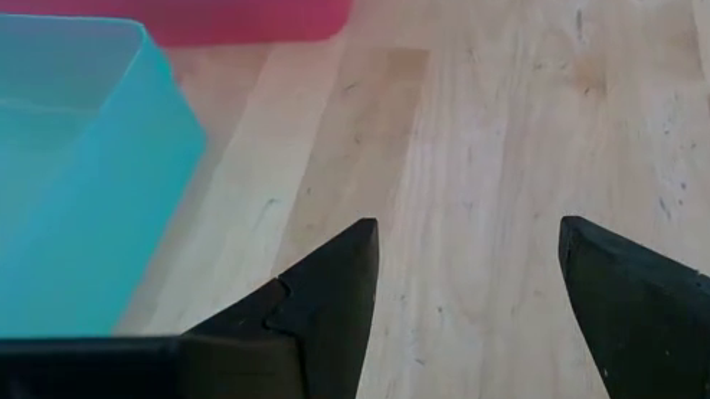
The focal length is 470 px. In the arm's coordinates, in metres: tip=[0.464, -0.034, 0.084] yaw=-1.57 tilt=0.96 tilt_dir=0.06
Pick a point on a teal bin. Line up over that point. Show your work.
Teal bin: pixel (39, 68)
Spot straight below the gripper: (470, 326)
Offset right in the picture ≈ -0.214 m
Offset up in the picture ≈ 0.124 m
Picture right, in the arm's axes = (cos(yaw), sin(yaw)) = (cos(-1.57), sin(-1.57)) = (0.001, -1.000)
Picture up, in the arm's axes = (-sin(yaw), cos(yaw)) = (1.000, 0.001)
Move = offset right · picture right + offset up · picture up = -0.214 · (0.001, -1.000) + 0.124 · (1.000, 0.001) = (0.124, 0.214) m
Target = tip + move = (0.464, -0.034) + (0.124, 0.214) = (0.588, 0.180) m
Length of the move = √(0.124² + 0.214²) = 0.247 m
Lined up before the move (within 0.02 m)? 0.247 ≥ 0.02, so no
